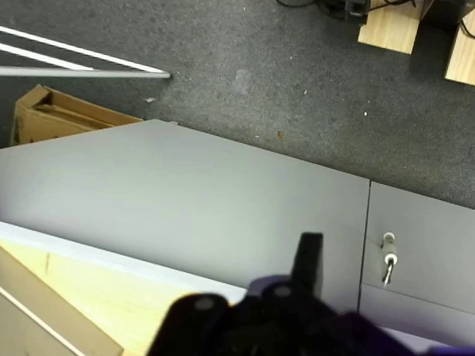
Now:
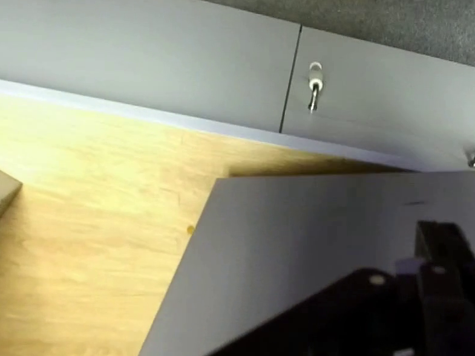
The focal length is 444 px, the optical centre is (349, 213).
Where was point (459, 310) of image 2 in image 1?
on the gripper
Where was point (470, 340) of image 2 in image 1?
on the gripper
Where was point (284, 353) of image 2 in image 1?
on the gripper
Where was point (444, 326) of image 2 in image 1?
on the gripper
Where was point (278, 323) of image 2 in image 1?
on the gripper
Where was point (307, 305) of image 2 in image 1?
on the gripper
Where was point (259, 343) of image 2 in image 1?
on the gripper
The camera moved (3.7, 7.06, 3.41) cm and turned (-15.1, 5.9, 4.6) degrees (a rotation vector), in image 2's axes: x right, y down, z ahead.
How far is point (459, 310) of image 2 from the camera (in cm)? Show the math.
In image 1: it moves with the camera, so can't triangulate
Estimated depth ≈ 10.1 cm
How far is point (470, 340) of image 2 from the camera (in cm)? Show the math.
In image 1: it moves with the camera, so can't triangulate
Estimated depth ≈ 9.1 cm
